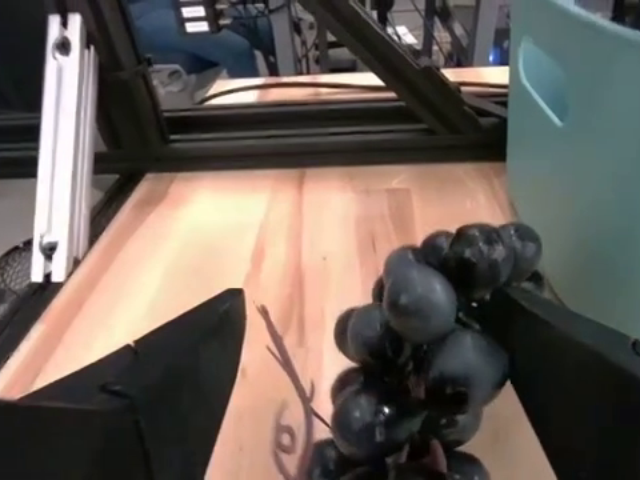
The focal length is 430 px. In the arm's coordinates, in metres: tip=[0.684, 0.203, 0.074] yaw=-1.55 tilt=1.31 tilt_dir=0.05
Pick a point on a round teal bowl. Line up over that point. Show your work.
Round teal bowl: at (634, 175)
Where the gripper would land: (378, 313)
Error right in the picture ~ 0.083 m
Error up in the picture ~ 0.040 m
Picture right, in the arm's axes = (cos(yaw), sin(yaw)) = (cos(-1.55), sin(-1.55)) = (0.021, -1.000)
Picture up, in the arm's axes = (-sin(yaw), cos(yaw)) = (1.000, 0.021)
Move = error right * picture right + error up * picture up = 0.083 * (0.021, -1.000) + 0.040 * (1.000, 0.021) = (0.042, -0.082) m
Goal = tip + move = (0.684, 0.203) + (0.042, -0.082) = (0.726, 0.121) m
Length of the move = sqrt(0.042**2 + (-0.082)**2) = 0.092 m
Lined up before the move (within 0.02 m)? 0.092 >= 0.02, so no
